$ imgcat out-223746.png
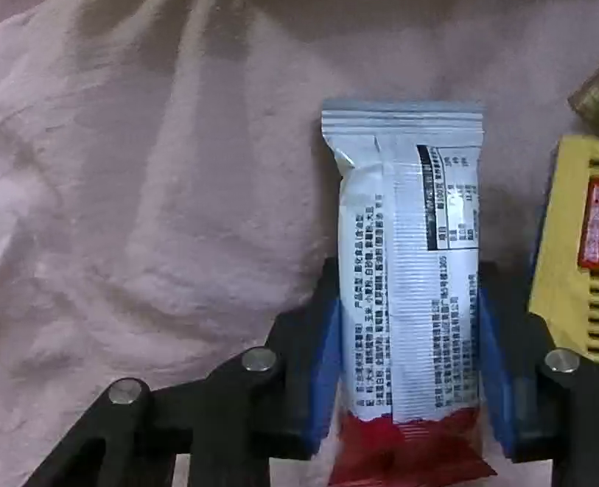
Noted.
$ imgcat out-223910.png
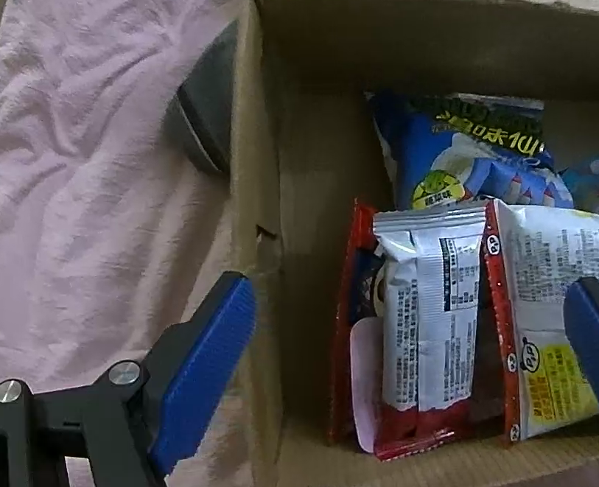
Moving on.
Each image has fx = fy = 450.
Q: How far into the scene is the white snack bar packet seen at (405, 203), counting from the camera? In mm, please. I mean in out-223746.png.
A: 102mm
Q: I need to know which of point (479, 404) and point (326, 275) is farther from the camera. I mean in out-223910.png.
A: Point (326, 275)
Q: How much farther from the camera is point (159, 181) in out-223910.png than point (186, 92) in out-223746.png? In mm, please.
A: 156mm
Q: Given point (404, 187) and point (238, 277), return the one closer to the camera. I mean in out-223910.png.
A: Point (238, 277)
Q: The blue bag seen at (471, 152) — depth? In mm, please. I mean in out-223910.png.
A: 177mm
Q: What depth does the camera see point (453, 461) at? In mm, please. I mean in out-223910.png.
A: 156mm
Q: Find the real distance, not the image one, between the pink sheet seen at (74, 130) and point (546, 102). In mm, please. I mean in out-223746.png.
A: 140mm
